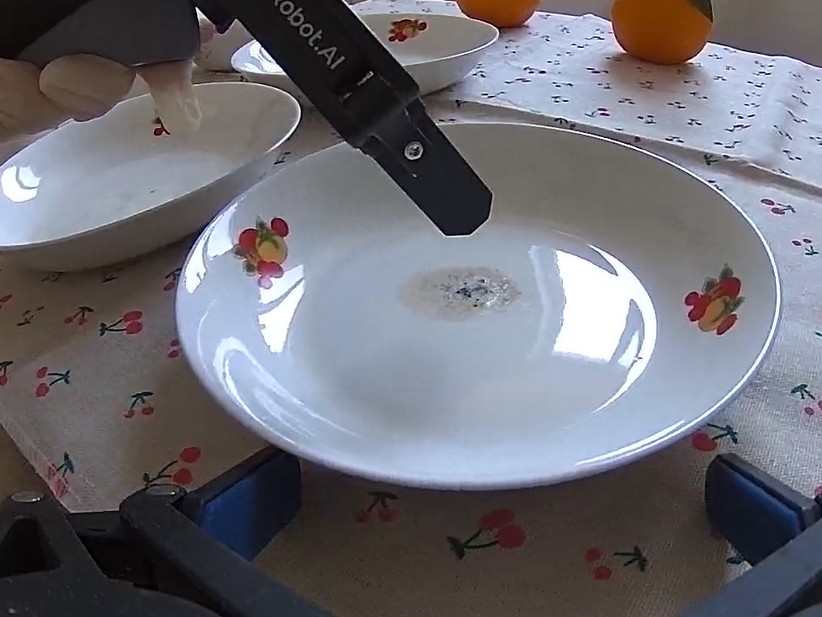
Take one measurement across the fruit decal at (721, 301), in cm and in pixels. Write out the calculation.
Actual span: about 1.9 cm
Edges: (695, 322), (742, 285)
Span in pixels = sqrt((742 - 695)^2 + (322 - 285)^2) = 60 px
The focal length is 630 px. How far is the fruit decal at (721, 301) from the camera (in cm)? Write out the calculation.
Depth = focal length * actual span / span in pixels = 630 * 1.9 / 60 = 19.9 cm
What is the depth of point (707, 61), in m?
0.48
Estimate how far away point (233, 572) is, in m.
0.07
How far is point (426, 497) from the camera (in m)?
0.15
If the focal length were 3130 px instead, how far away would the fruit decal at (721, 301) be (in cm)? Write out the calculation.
Depth = focal length * actual span / span in pixels = 3130 * 1.9 / 60 = 99.1 cm
